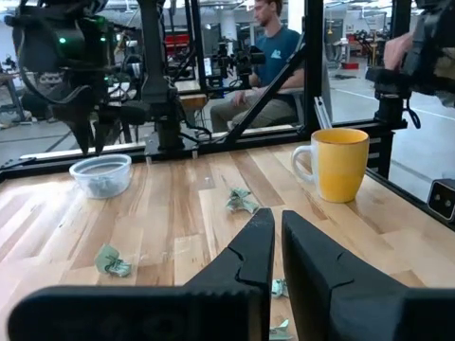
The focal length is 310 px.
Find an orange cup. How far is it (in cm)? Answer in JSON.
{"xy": [337, 164], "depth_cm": 45.6}
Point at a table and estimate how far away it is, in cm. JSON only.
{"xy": [179, 213], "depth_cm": 49.0}
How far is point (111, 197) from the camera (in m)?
0.560
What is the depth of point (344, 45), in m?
4.211
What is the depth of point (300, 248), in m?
0.075
